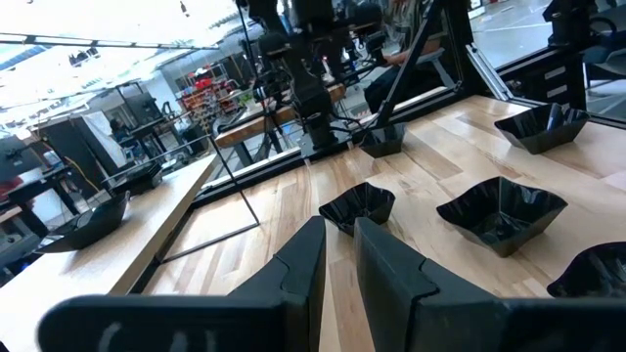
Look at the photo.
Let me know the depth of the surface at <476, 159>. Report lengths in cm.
47.1 cm
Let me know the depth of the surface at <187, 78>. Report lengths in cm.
419.7 cm
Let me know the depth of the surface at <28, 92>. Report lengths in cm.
385.7 cm
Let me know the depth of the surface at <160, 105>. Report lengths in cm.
407.8 cm
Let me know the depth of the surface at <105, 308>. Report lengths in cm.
3.4 cm
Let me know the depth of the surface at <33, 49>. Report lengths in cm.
374.5 cm
